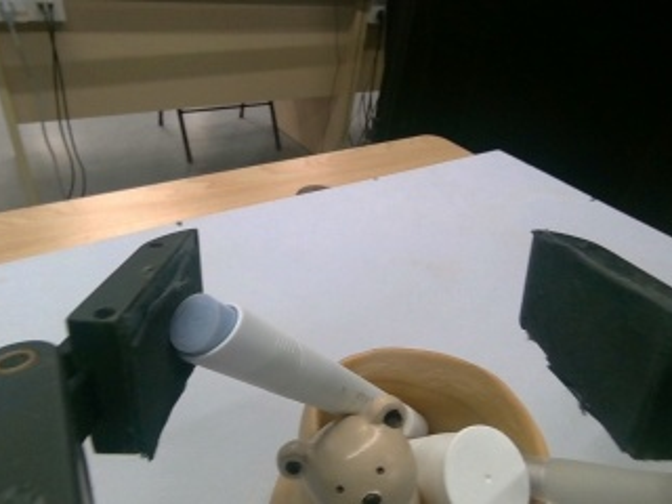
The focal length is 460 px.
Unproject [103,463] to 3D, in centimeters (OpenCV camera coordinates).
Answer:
(-10.3, 9.4, 19.7)

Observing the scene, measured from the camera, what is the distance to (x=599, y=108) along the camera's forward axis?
100.3 centimetres

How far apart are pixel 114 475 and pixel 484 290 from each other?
0.26 m

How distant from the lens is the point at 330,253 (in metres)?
0.35

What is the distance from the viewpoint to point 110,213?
386mm

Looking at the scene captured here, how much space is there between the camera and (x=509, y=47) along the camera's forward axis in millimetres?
1151

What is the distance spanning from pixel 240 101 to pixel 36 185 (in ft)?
2.47

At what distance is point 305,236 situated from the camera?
0.36m

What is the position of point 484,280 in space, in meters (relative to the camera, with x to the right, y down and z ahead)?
(0.111, 0.021, 0.348)

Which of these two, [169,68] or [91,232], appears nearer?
[91,232]

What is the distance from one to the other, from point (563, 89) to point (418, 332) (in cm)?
99.6

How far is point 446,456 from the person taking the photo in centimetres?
12.2

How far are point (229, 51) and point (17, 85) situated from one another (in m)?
0.61

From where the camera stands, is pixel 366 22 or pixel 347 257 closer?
pixel 347 257

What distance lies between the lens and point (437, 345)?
286 millimetres

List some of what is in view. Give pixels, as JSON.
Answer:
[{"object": "white handle", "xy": [271, 355]}]

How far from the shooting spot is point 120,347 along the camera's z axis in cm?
6.6

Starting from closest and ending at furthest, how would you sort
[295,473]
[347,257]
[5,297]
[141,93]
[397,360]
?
[295,473]
[397,360]
[5,297]
[347,257]
[141,93]
